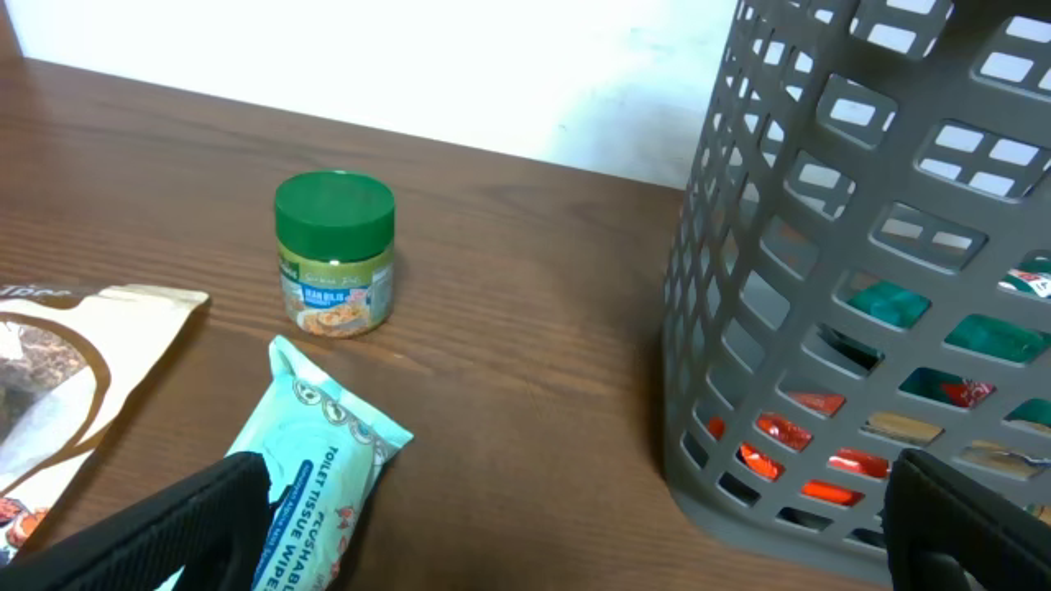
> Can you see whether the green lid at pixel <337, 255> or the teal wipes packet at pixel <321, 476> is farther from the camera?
green lid
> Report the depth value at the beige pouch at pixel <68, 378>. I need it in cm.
25
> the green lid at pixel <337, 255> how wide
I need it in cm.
6
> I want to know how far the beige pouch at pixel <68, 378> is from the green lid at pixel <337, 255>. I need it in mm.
137
